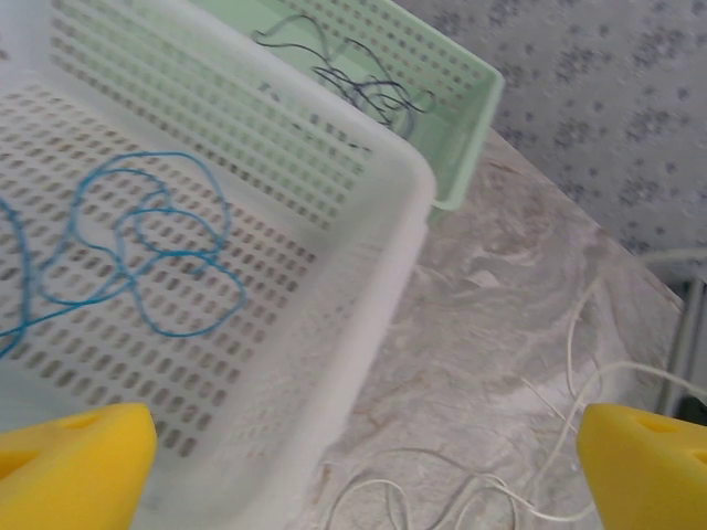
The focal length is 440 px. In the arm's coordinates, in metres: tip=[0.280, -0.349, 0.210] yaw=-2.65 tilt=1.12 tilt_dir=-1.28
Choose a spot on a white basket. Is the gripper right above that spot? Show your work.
White basket: pixel (106, 77)
Spot straight below the gripper: (278, 492)
Offset right in the picture ≈ -0.151 m
Offset up in the picture ≈ 0.278 m
Picture right, in the arm's axes = (cos(yaw), sin(yaw)) = (cos(-2.65), sin(-2.65)) = (-0.882, -0.472)
Picture up, in the arm's axes = (-sin(yaw), cos(yaw)) = (0.472, -0.882)
Move = offset right × picture right + offset up × picture up = -0.151 × (-0.882, -0.472) + 0.278 × (0.472, -0.882) = (0.264, -0.174) m
Target = tip + move = (0.280, -0.349) + (0.264, -0.174) = (0.544, -0.523) m
Distance to move = √(0.264² + (-0.174)²) = 0.316 m
Lined up (within 0.02 m)? 0.316 ≥ 0.02, so no
